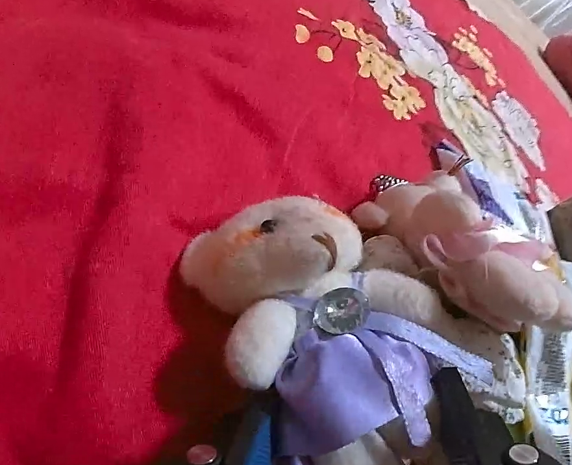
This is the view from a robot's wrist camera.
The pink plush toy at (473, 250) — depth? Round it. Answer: 0.11m
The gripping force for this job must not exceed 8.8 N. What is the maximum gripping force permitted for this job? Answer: The maximum permitted gripping force is 8.8 N.
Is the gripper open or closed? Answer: It is open.
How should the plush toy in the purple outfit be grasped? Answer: Gently, around its soft body.
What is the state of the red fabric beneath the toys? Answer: The red fabric is spread out beneath the toys.
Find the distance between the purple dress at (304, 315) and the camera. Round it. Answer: 0.10m
